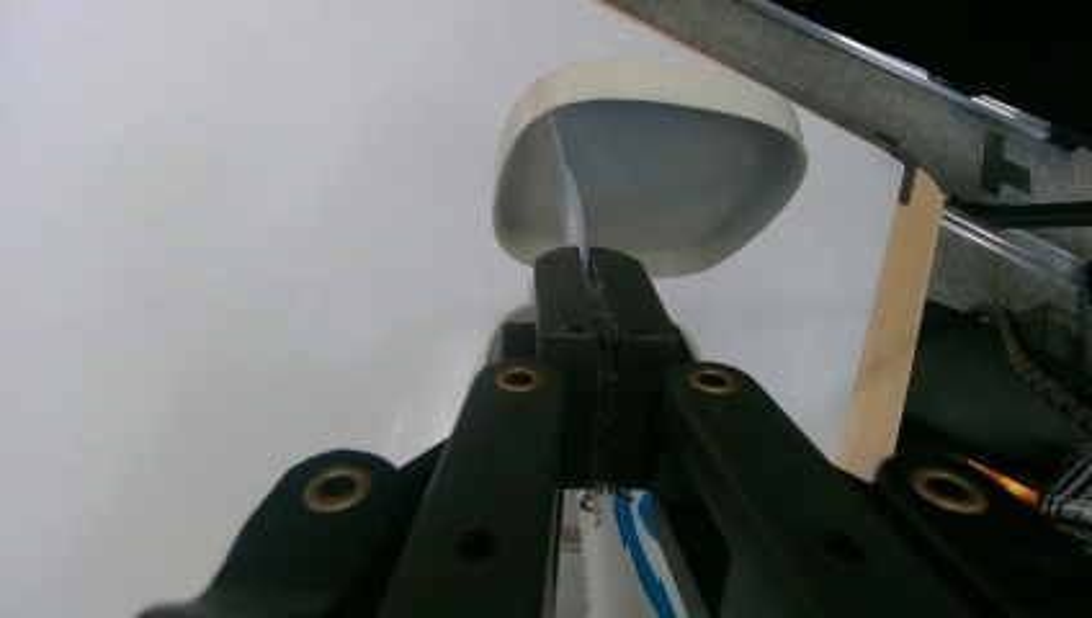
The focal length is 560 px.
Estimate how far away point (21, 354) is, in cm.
23.6
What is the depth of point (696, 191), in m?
0.150
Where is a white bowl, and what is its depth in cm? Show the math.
Location: (652, 176)
Endpoints: (499, 154), (802, 181)
Size in pixels = √((802 − 499)² + (181 − 154)²) = 304 px
Physical size ≈ 7.3 cm
Depth = focal length × physical size / size in pixels = 560 × 7.3 / 304 = 13.4 cm
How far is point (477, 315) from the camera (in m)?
0.281
